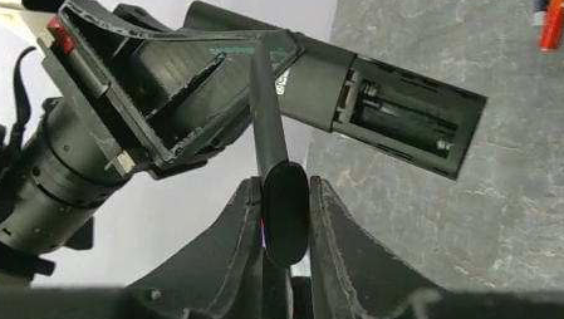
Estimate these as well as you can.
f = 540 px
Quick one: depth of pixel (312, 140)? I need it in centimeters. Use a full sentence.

Along the camera's viewing axis, pixel (312, 140) is 73.5 cm out.

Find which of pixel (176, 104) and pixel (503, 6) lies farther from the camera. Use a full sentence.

Of the pair pixel (176, 104) and pixel (503, 6), the one farther out is pixel (503, 6).

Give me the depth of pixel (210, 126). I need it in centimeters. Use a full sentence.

Pixel (210, 126) has a depth from the camera of 25.5 cm.

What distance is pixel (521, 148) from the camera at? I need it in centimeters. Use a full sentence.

As far as I can tell, pixel (521, 148) is 34.5 cm from the camera.

